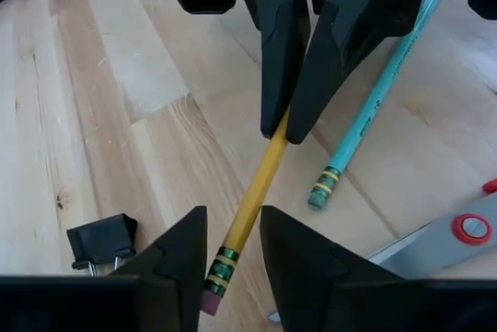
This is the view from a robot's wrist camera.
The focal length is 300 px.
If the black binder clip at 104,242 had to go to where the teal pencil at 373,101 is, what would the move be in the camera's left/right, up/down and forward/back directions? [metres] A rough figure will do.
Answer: 0.13 m right / 0.07 m up / 0.00 m back.
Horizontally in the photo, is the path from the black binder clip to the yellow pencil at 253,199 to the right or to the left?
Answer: Right.
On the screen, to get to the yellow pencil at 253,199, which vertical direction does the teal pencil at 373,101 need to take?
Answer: Down.
